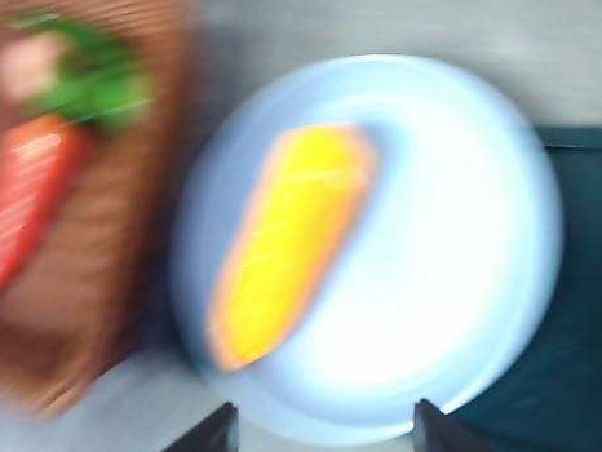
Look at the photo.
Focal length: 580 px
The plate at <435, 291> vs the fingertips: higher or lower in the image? higher
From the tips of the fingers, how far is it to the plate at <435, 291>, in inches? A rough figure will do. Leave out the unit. 7
